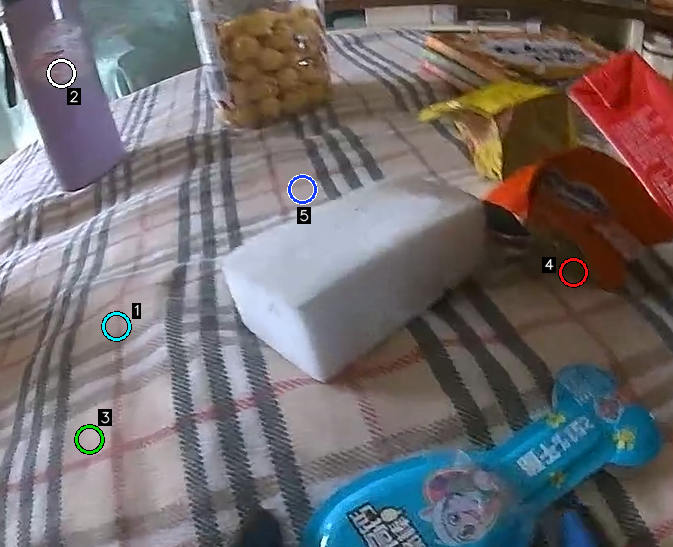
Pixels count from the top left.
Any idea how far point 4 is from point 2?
36.2 cm
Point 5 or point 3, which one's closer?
point 3
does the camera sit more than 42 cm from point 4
no
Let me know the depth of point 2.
31.4 cm
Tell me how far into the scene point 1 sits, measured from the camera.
19.0 cm
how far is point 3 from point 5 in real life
16.4 cm
